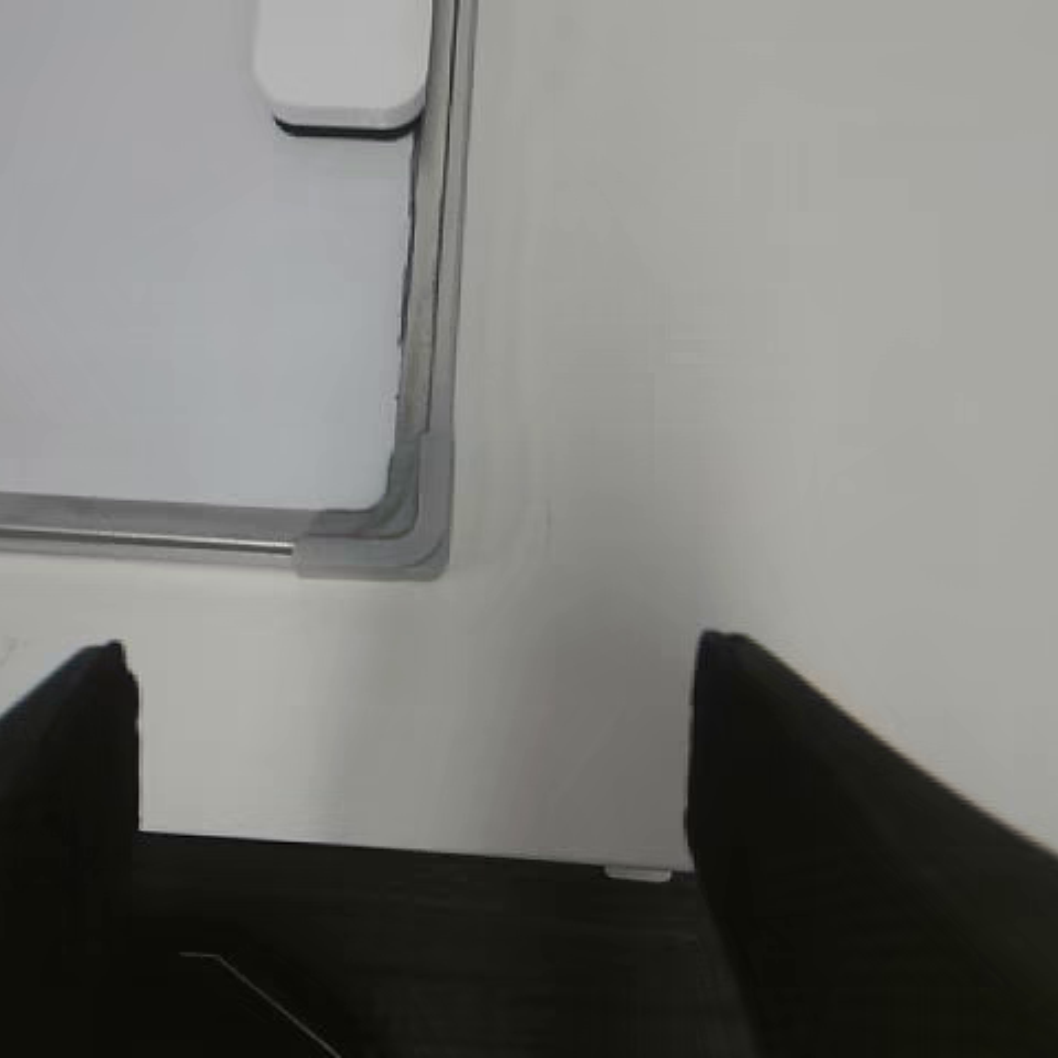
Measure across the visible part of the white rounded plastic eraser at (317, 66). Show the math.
True size ≈ 6.2 cm
Endpoints: (254, 66), (428, 66)
Size in pixels = 428 - 254 = 174 px
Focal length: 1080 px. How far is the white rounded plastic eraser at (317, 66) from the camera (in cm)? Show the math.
Distance from the camera = focal length * true size / size in pixels = 1080 * 6.2 / 174 = 38.5 cm
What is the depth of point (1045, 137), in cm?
39.4
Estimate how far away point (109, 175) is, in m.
0.390
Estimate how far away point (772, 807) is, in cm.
9.9
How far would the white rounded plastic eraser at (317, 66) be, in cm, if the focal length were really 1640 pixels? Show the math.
Distance from the camera = focal length * true size / size in pixels = 1640 * 6.2 / 174 = 58.4 cm
